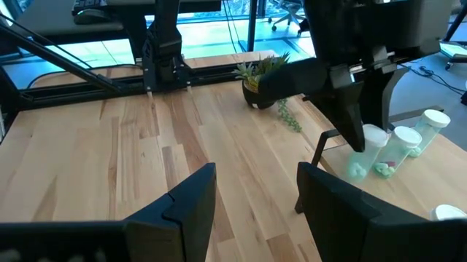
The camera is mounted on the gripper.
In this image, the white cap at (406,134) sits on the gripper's right.
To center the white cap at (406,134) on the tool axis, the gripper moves 167 mm to the right and 35 mm down.
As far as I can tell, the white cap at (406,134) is 249 mm from the camera.
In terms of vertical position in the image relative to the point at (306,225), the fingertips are further up.
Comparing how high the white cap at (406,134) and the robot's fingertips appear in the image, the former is higher.
